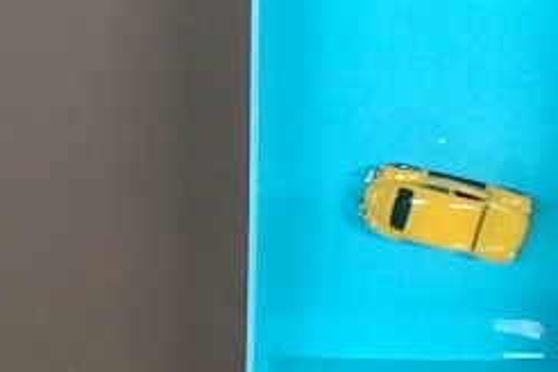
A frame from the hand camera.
Would the centre of the photo get closer to the car if the car were nudged slightly rightward?
Answer:
no
A person stands in front of the camera, facing it. Which of their hands, right or left, is nearer to the car?
Answer:
left
